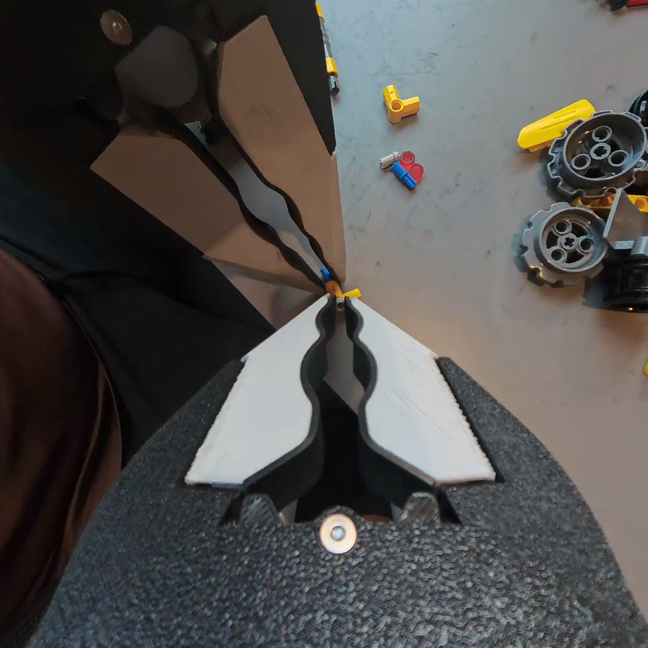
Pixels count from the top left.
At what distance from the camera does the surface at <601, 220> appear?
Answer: Looking through the camera, the surface at <601, 220> is about 5.5 in away.
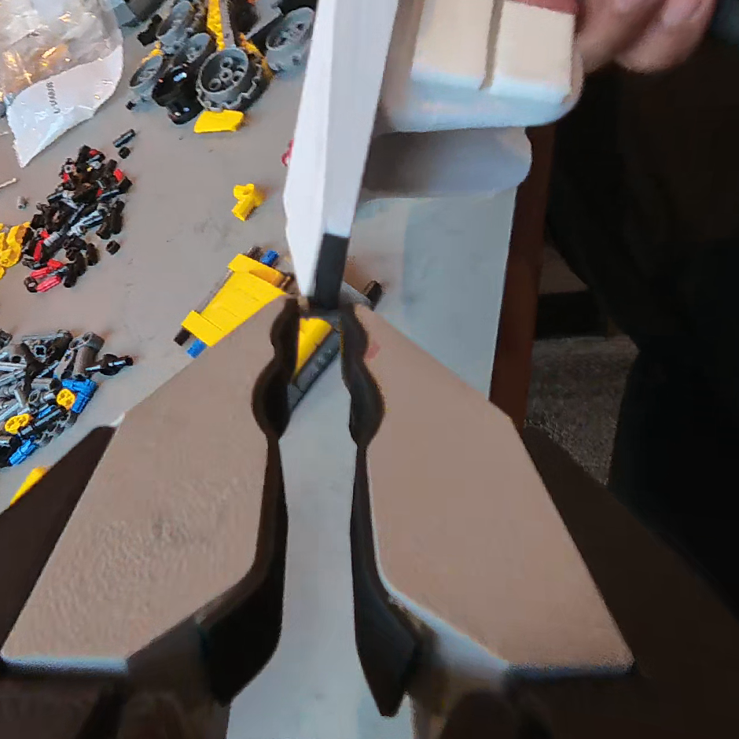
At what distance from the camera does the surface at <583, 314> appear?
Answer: Looking through the camera, the surface at <583, 314> is about 37.0 in away.
